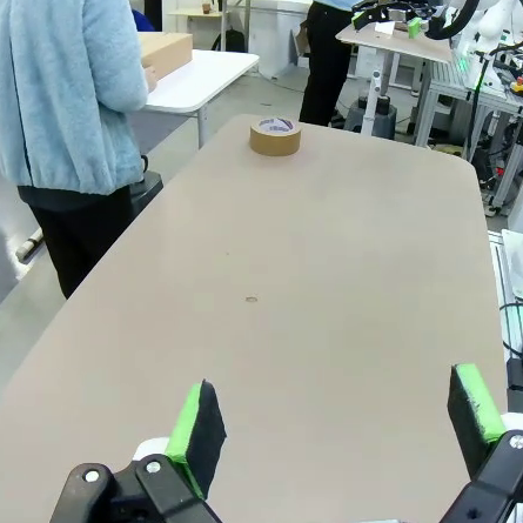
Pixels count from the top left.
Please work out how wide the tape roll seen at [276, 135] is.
11 centimetres.
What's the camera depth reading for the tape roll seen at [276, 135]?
82 centimetres.
